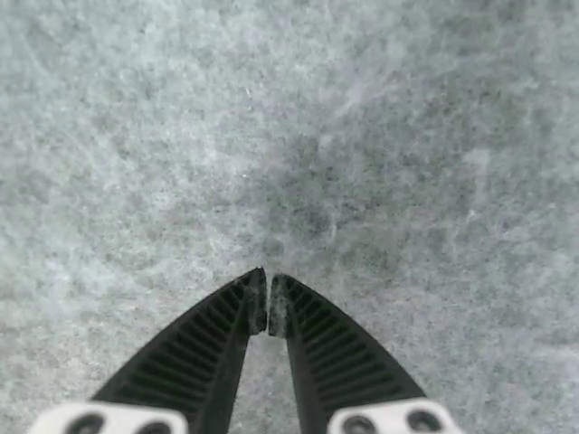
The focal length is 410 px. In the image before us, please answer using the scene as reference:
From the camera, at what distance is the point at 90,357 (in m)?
0.14

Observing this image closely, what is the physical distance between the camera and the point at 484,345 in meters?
0.13

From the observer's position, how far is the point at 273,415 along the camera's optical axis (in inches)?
5.52

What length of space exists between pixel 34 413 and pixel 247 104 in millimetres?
129

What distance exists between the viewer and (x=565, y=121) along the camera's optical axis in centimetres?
11.5

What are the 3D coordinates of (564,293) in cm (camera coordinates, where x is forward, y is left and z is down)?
(12.8, -8.8, 2.5)

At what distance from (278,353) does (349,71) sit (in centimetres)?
8.9

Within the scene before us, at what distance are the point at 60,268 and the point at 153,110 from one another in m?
0.06

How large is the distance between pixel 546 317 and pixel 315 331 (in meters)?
0.08

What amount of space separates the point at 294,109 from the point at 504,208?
0.07 m

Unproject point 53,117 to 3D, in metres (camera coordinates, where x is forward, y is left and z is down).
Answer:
(0.120, 0.067, -0.027)

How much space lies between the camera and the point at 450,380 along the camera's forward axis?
13.6 centimetres

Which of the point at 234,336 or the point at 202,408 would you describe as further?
the point at 234,336

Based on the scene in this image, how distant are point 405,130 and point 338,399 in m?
0.07

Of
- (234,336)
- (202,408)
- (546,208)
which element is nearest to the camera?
(202,408)

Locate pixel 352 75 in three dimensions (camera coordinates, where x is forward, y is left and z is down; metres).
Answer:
(0.114, -0.019, -0.038)

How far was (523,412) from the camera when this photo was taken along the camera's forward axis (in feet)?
0.45

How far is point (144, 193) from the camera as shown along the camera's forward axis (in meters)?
0.12

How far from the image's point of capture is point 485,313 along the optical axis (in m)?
0.13

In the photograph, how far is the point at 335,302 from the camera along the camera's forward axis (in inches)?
5.12

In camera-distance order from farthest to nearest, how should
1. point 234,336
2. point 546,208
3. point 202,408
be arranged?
point 546,208
point 234,336
point 202,408

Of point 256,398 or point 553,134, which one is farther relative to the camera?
point 256,398

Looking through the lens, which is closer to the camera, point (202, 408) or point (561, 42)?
point (202, 408)
